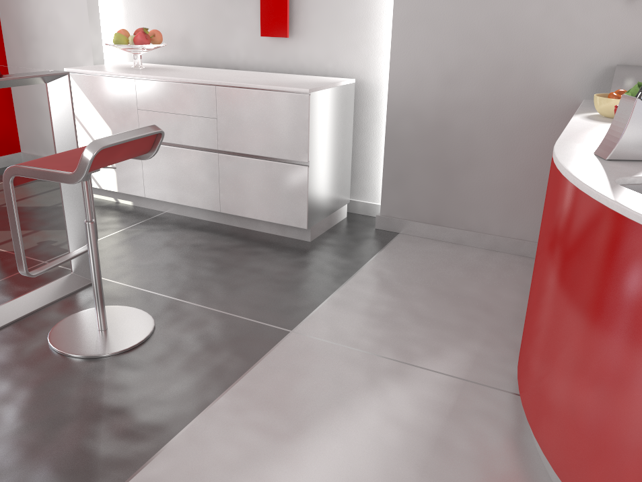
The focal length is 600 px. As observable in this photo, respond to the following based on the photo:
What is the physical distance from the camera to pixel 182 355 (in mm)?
2331

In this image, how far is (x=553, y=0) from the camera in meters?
2.92

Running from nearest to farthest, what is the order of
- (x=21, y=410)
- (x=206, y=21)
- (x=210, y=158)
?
(x=21, y=410) < (x=210, y=158) < (x=206, y=21)

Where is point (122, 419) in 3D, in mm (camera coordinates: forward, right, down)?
(1963, -653, 587)

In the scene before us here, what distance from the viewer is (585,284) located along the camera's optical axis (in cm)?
149

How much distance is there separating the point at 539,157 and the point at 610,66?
1.79 feet

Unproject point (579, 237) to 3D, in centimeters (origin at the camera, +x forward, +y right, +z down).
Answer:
(152, 65, -1)

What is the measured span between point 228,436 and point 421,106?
2.20 metres

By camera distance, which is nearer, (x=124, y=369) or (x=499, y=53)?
(x=124, y=369)

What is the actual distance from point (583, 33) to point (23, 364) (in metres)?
2.89

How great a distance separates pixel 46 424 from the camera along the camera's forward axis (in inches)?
75.8

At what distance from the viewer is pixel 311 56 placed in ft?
12.5

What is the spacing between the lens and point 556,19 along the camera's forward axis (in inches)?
116

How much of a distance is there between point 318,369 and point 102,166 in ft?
3.55

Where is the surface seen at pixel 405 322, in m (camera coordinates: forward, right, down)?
(2.62, 0.37, 0.36)

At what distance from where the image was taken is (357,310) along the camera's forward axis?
2.71 metres

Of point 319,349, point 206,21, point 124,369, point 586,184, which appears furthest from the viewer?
point 206,21

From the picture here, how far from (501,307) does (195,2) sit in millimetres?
2878

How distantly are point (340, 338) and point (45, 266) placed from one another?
1.22 metres

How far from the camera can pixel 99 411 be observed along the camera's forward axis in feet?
6.54

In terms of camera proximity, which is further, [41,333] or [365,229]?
[365,229]

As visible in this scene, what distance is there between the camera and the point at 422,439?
191cm
